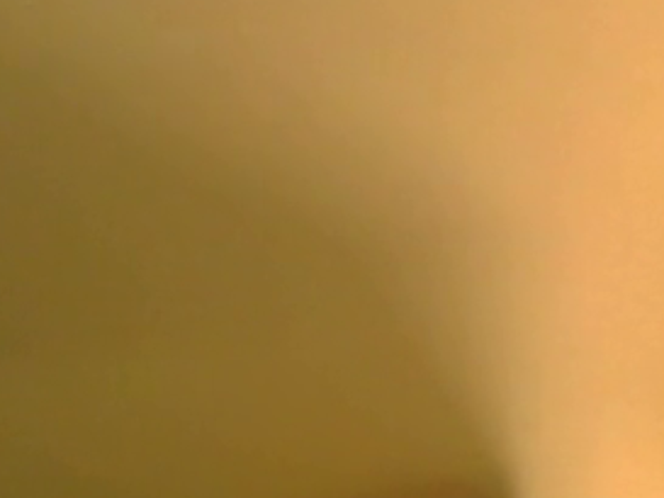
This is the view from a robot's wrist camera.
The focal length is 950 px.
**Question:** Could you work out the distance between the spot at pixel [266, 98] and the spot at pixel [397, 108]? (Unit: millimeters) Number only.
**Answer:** 12

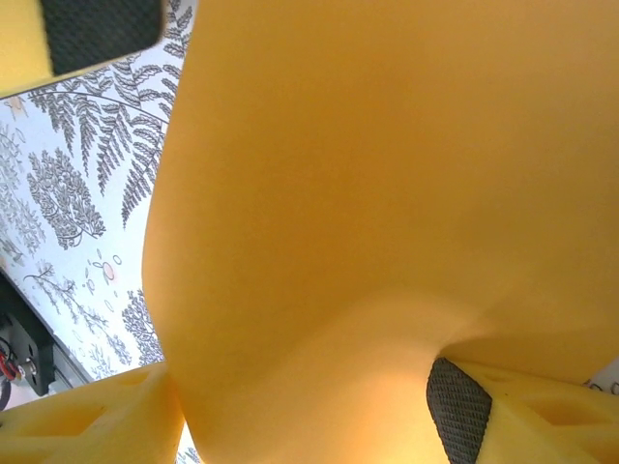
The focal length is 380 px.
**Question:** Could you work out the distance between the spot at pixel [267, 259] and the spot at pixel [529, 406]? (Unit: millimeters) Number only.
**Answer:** 67

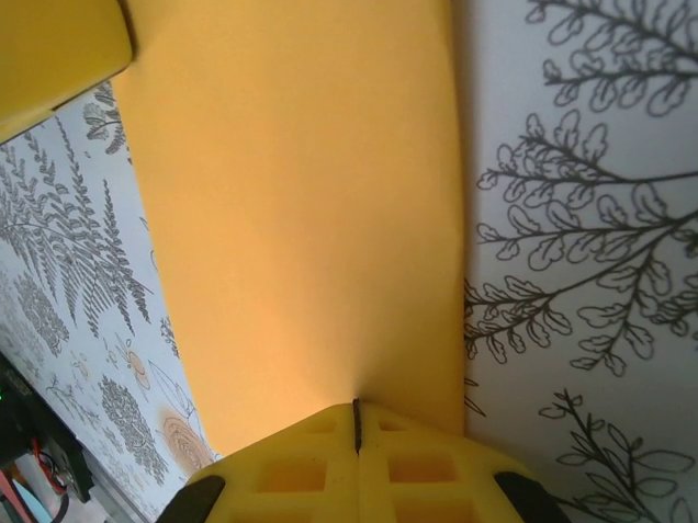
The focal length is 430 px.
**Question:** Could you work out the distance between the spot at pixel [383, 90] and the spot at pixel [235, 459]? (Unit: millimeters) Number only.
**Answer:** 60

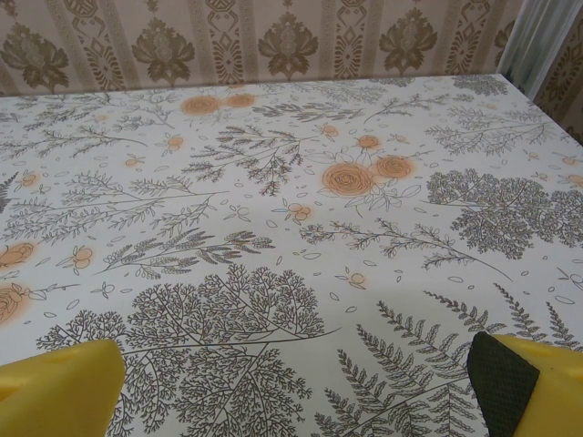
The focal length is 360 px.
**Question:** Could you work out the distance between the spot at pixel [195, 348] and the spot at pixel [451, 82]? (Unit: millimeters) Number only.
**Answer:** 376

